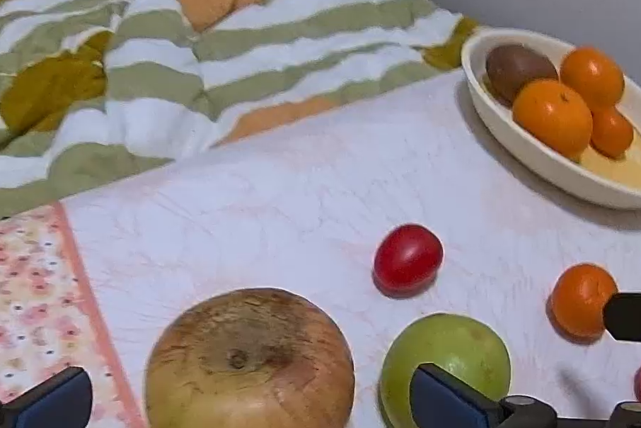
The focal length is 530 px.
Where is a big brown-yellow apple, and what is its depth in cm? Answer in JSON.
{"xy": [249, 390], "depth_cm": 15.2}
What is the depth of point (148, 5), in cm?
70.7
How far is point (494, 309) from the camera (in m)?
0.247
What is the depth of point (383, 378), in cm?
19.9
